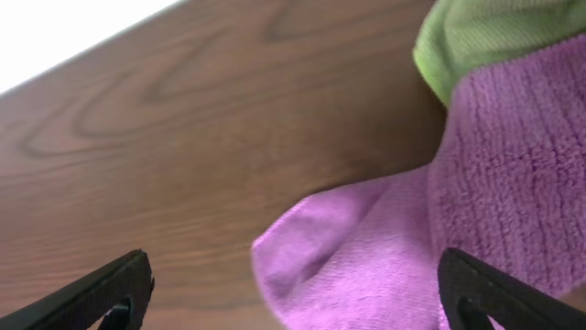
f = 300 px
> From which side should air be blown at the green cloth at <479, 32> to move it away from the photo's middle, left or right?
left
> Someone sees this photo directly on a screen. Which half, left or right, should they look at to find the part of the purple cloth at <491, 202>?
right
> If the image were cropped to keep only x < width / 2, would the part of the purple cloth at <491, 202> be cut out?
yes
